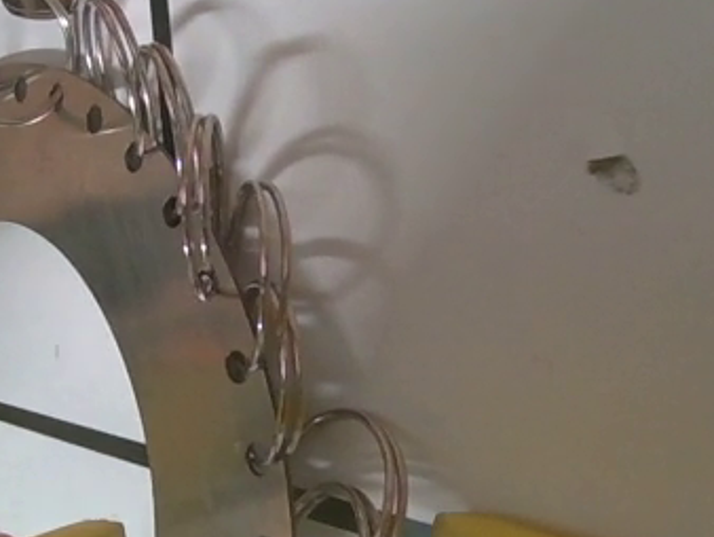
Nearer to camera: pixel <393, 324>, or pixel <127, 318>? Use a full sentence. Comparing pixel <393, 324> and pixel <127, 318>, the smaller distance from the camera belongs to pixel <393, 324>.
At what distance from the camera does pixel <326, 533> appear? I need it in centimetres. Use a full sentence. Pixel <326, 533> sits 10.8cm from the camera.
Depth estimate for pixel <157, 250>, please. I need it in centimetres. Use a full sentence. Pixel <157, 250> is at a depth of 11.5cm.
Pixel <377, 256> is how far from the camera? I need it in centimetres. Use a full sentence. From the look of it, pixel <377, 256> is 9.7cm from the camera.
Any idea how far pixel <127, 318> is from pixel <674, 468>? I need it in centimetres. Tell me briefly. Straight-line distance, pixel <127, 318> to pixel <674, 468>: 7.6cm.
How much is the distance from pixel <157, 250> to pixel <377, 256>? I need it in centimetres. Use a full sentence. Pixel <377, 256> lies at a distance from pixel <157, 250> of about 3.5cm.
